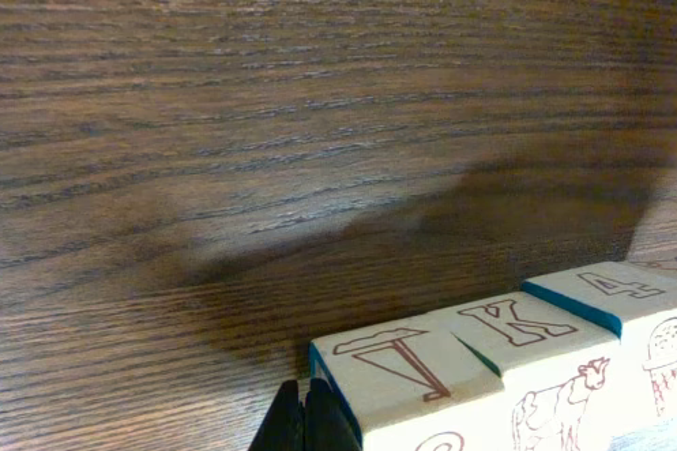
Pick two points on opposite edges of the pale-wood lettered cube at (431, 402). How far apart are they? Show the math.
Real size ~ 3.1 cm
Edges: (344, 405), (501, 401)
Apparent size = sqrt((501 - 344)**2 + (405 - 401)**2) = 157 px
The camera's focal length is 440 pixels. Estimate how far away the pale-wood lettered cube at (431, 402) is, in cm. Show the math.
Depth = focal length * real size / apparent size = 440 * 3.1 / 157 = 8.7 cm
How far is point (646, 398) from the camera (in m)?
0.102
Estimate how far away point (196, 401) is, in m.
0.096
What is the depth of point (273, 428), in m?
0.071
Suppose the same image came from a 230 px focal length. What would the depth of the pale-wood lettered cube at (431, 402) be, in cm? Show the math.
Depth = focal length * real size / apparent size = 230 * 3.1 / 157 = 4.5 cm
